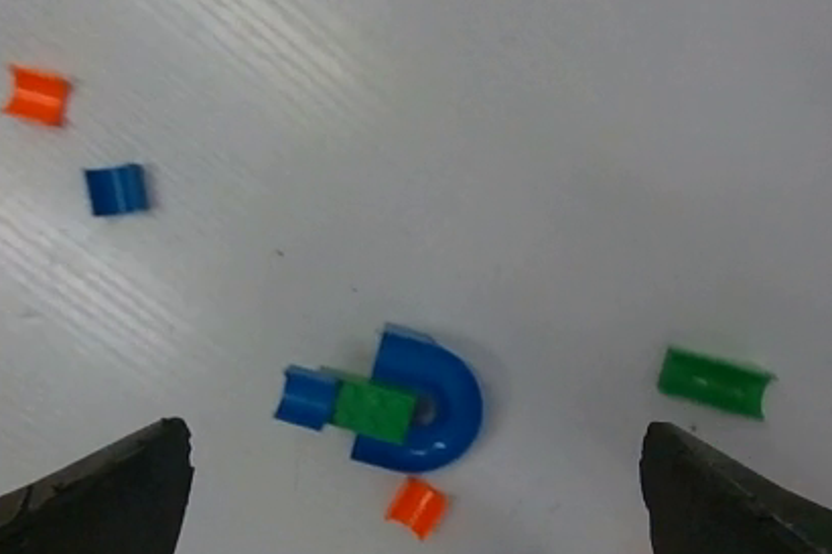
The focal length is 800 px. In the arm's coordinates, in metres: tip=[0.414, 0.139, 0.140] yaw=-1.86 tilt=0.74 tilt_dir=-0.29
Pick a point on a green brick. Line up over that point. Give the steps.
Green brick: pixel (376, 410)
Spot straight below the gripper: (426, 352)
Error right in the image ≈ -0.015 m
Error up in the image ≈ -0.016 m
Image right, in the arm's axes = (cos(yaw), sin(yaw)) = (cos(-1.86), sin(-1.86)) = (-0.285, -0.958)
Image up, in the arm's axes = (-sin(yaw), cos(yaw)) = (0.958, -0.285)
Move = error right · image right + error up · image up = -0.015 · (-0.285, -0.958) + (-0.016) · (0.958, -0.285) = (-0.011, 0.019) m
Goal = tip + move = (0.414, 0.139) + (-0.011, 0.019) = (0.403, 0.158) m
Length of the move = √((-0.011)² + 0.019²) = 0.022 m
Lined up to begin with (within 0.02 m)? 0.022 ≥ 0.02, so no
